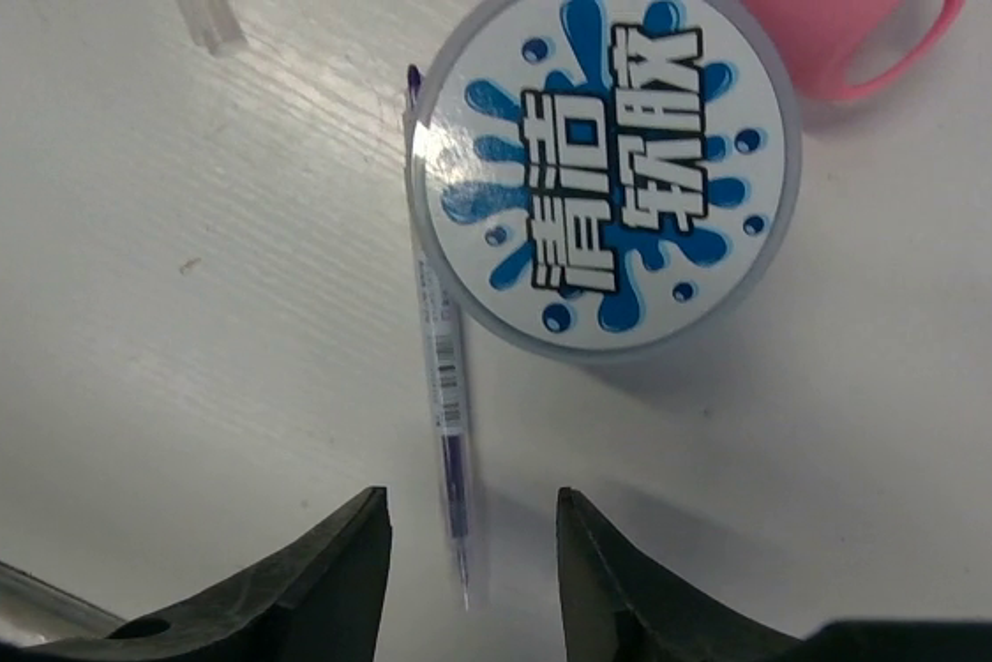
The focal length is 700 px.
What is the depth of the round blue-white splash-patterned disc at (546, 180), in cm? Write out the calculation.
Actual size ≈ 6.3 cm
Endpoints: (410, 180), (798, 180)
Size in pixels = 798 − 410 = 388 px
Depth = focal length × actual size ÷ size in pixels = 700 × 6.3 ÷ 388 = 11.4 cm
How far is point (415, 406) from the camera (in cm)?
19.2
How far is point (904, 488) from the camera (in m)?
0.189
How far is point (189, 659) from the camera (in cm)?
6.0
